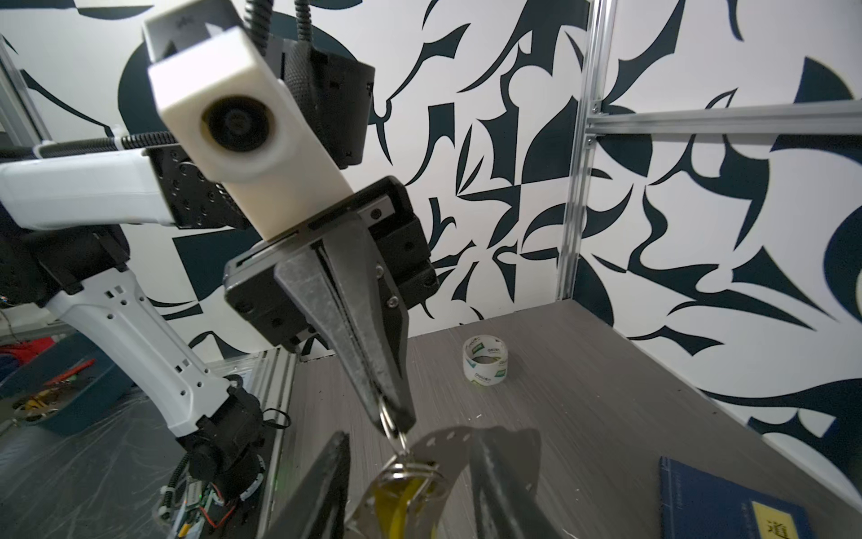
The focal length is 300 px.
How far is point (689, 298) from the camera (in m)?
0.543
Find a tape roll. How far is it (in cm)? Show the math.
Location: (485, 366)
Edges: (485, 334), (485, 386)
Span in pixels = 386 − 334 = 52 px
Real span ≈ 10.0 cm
Distance from the camera = focal length × real span ÷ span in pixels = 300 × 10.0 ÷ 52 = 57.7 cm
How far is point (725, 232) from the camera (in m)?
0.477
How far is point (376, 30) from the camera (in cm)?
54.5
